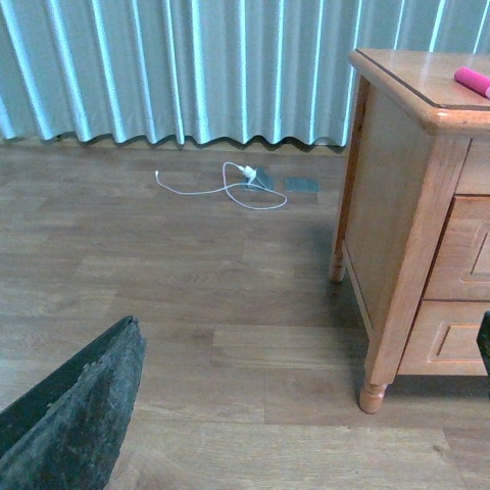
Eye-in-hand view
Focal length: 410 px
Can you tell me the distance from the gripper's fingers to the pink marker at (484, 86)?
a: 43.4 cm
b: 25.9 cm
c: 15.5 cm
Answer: a
